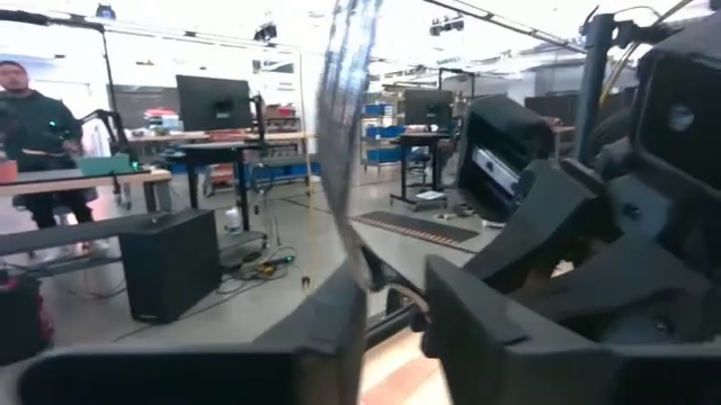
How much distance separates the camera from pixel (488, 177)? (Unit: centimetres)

Approx. 19.3 centimetres

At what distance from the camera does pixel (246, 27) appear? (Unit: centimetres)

Approx. 522.9 centimetres

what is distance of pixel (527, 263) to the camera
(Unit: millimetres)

Approx. 130 millimetres

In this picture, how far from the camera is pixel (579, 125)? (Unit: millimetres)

Approx. 927 millimetres

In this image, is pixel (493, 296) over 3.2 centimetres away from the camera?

Yes

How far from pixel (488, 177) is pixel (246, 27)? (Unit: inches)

Approx. 233.0 inches

